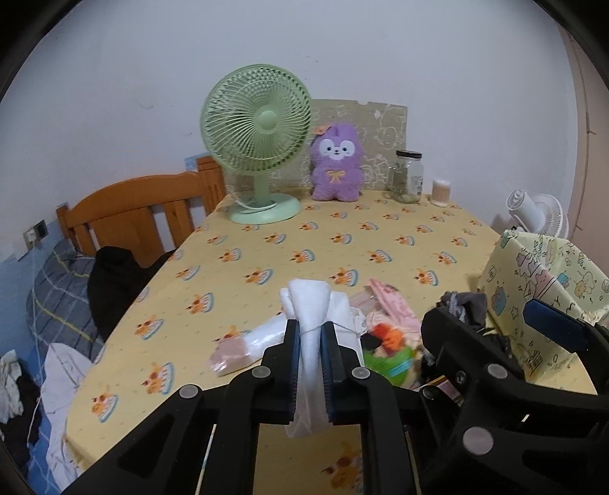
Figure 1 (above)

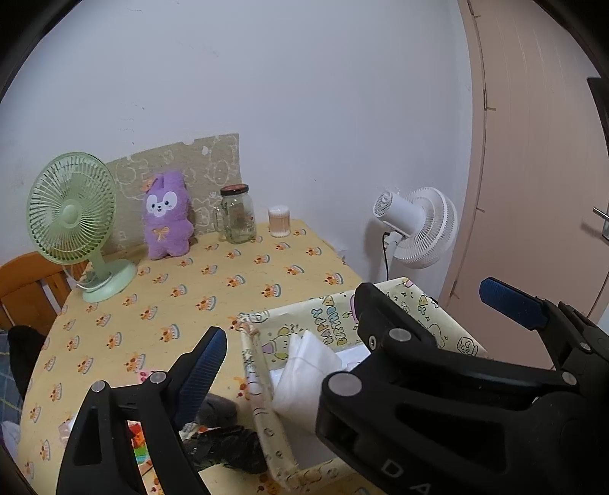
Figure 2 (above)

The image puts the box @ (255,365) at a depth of 17cm.
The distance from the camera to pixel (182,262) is 50cm.
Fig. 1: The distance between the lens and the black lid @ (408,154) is 51cm.
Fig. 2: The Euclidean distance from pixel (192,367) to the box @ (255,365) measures 10cm.
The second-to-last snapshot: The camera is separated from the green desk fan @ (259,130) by 34cm.
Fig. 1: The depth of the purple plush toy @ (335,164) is 55cm.
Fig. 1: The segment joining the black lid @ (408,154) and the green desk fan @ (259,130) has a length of 39cm.
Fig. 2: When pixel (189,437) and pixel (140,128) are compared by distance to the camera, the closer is pixel (189,437).
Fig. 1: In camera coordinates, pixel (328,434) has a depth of 14cm.
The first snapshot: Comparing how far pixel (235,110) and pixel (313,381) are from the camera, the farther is pixel (235,110).
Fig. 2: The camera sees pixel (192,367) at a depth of 8cm.
